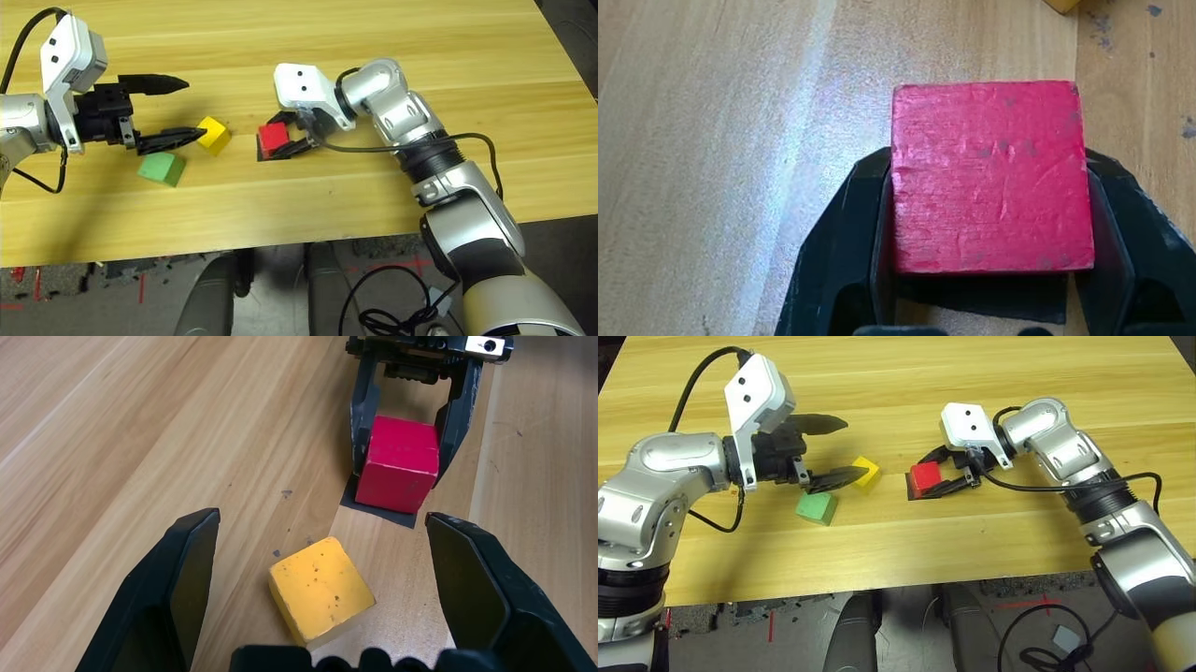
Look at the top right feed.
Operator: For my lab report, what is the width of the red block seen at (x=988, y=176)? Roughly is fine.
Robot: Around 43 millimeters.
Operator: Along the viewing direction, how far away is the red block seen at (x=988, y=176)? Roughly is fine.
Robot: Around 107 millimeters.
